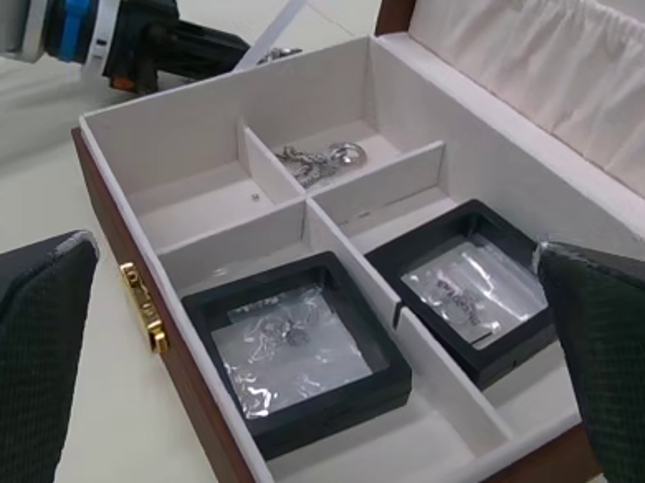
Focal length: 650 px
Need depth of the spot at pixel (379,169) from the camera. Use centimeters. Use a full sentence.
From where the picture was taken, the spot at pixel (379,169) is about 30.5 cm away.
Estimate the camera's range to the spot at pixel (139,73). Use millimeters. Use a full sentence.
Measured from the camera, the spot at pixel (139,73) is 364 mm away.
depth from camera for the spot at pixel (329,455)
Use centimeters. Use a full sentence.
The spot at pixel (329,455) is at a depth of 23.2 cm.
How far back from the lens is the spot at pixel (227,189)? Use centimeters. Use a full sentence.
In camera coordinates, the spot at pixel (227,189) has a depth of 32.7 cm.
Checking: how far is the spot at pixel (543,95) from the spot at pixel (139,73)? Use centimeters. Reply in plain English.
Straight-line distance, the spot at pixel (543,95) to the spot at pixel (139,73): 21.9 cm.
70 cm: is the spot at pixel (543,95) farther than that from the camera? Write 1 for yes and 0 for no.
0
